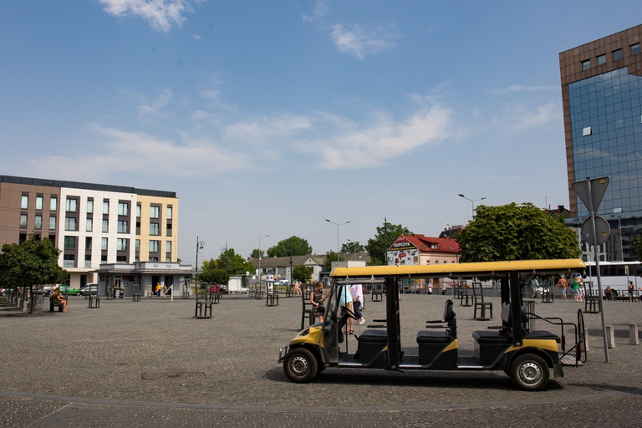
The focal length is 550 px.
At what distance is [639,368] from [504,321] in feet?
10.6

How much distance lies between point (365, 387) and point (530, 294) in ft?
136

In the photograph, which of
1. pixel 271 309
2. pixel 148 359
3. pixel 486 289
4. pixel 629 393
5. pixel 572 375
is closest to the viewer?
pixel 629 393

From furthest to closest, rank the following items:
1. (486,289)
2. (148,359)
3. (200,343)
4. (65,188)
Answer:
(65,188) → (486,289) → (200,343) → (148,359)

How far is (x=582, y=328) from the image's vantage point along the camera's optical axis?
9.13 metres

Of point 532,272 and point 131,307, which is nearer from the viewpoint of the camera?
point 532,272

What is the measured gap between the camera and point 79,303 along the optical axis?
4053cm

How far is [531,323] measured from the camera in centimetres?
1022

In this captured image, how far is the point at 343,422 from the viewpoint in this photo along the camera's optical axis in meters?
6.41

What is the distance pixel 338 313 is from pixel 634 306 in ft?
96.0

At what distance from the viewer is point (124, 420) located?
21.3 ft

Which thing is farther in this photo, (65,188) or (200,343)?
(65,188)

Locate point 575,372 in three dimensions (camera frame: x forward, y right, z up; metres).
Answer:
(9.60, 4.48, -2.79)

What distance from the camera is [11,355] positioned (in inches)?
461

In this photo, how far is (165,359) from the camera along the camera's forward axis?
11250mm

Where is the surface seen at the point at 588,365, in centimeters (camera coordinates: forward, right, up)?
(1025, 502, -285)

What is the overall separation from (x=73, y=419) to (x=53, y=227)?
261ft

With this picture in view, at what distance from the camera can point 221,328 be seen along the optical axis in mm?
17969

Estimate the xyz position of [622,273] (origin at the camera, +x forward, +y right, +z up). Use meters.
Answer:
(51.75, 28.60, -5.67)

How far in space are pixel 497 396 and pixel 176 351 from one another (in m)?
7.48

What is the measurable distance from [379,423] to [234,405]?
211cm

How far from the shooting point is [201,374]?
9.62m

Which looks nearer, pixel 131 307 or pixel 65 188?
pixel 131 307
